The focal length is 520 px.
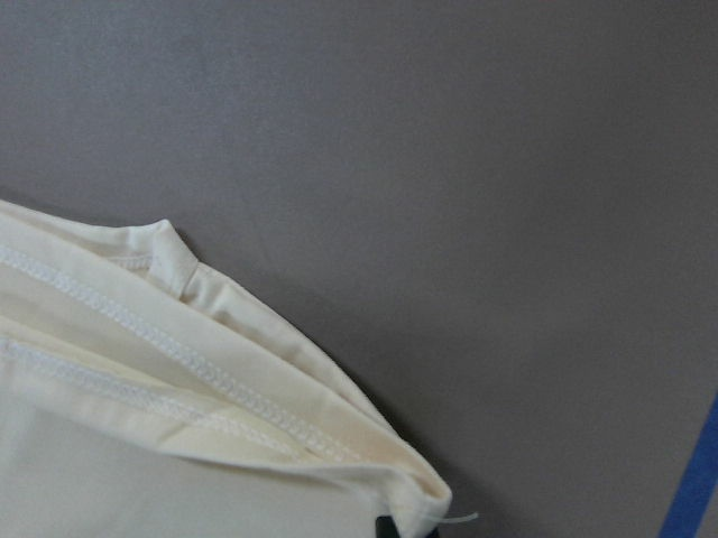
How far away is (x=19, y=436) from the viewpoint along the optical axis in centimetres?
20.7

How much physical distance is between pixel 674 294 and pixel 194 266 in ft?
0.555

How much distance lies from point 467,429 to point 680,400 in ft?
0.229

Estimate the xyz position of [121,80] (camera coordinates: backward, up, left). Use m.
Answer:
(-0.203, 0.074, 0.094)

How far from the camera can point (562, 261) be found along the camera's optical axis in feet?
0.581

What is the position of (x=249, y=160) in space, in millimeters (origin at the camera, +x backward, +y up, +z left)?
(-195, 40, 42)

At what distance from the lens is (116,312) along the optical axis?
0.201m

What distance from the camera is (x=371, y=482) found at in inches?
6.97

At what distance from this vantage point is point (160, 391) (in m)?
0.196

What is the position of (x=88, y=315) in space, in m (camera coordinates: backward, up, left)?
(-0.204, -0.019, 0.107)

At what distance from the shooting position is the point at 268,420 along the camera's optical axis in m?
0.187

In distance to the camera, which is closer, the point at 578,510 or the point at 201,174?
the point at 578,510

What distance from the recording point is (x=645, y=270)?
0.173 metres

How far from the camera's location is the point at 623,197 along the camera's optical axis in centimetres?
17.4

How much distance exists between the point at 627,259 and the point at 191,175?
159mm

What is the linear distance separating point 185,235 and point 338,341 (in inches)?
2.79

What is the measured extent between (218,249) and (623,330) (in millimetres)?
146

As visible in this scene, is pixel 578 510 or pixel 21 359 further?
pixel 21 359

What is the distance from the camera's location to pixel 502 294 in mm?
180

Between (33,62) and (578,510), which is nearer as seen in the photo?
(578,510)

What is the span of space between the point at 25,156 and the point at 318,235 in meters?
0.125
